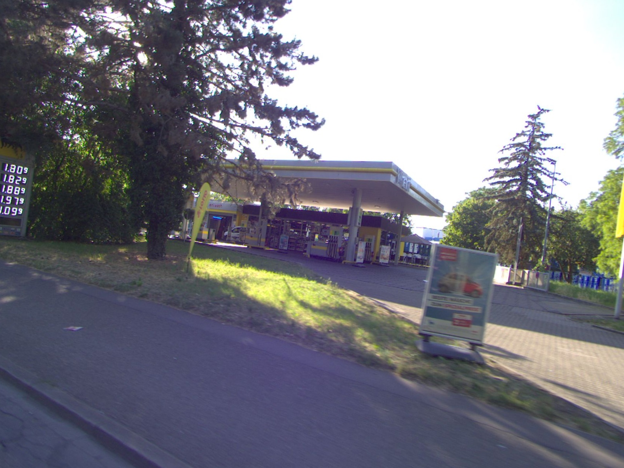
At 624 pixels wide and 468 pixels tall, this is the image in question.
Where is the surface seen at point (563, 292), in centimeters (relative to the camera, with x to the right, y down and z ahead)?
(1375, 307, 2068)

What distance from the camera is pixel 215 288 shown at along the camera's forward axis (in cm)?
865

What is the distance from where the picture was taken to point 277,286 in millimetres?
10212

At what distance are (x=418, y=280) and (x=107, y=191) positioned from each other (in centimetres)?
1678

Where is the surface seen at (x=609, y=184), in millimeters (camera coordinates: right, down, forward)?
(12449, -1988, 15930)

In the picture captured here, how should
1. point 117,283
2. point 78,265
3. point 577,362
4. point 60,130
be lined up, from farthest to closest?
point 60,130 > point 78,265 > point 117,283 > point 577,362

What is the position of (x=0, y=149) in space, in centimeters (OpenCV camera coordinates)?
(-1095, -286, 1382)

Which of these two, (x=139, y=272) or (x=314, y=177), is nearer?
(x=139, y=272)

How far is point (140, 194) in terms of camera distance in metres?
12.5

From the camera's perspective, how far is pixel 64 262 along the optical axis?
10.2 m

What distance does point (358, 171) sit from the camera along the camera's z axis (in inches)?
820

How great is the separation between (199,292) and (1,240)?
1168 centimetres

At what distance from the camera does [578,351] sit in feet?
24.7

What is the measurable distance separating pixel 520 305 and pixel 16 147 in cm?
1938

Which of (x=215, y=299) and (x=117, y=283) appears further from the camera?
(x=117, y=283)

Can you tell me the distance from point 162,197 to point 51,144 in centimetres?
602

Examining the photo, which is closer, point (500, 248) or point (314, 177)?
point (314, 177)

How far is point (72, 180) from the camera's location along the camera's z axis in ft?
53.0

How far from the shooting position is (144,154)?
13377 mm

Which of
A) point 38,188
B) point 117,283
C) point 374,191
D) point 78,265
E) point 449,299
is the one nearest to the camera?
point 449,299

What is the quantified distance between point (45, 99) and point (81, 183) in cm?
509

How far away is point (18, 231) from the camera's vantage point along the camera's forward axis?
15190mm

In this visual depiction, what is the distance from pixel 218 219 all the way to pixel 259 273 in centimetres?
3501
